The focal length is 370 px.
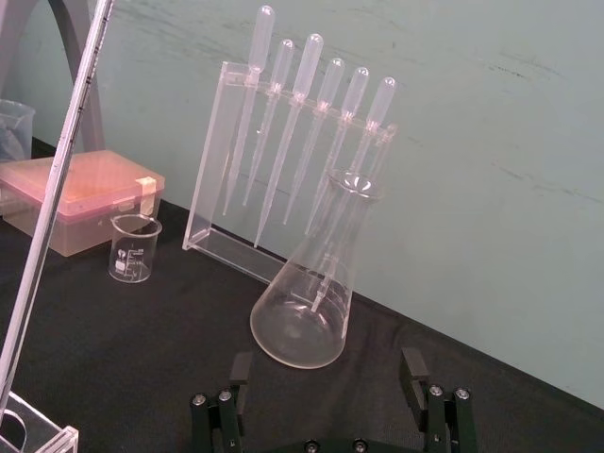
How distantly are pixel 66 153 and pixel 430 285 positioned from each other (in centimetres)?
60.4

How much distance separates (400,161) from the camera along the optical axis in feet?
1.98

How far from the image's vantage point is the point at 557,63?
0.49 meters

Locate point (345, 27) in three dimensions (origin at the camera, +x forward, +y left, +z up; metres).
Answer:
(0.575, -0.063, 0.319)

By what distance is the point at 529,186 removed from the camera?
1.799 feet

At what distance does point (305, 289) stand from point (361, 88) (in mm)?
172

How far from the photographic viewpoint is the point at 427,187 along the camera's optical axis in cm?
60.0

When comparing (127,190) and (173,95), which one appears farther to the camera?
(173,95)

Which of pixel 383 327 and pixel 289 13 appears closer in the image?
pixel 383 327

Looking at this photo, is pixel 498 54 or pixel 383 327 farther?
pixel 498 54

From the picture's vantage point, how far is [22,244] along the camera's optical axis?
32.3 centimetres

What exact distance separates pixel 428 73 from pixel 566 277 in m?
0.38

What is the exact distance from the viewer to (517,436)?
12.27 inches

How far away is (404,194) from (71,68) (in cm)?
48.0

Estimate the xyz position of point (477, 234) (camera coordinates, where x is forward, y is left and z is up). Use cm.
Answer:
(59.5, -27.6, -0.3)

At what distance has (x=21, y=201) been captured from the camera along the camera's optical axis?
321mm

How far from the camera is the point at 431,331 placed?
0.41 meters
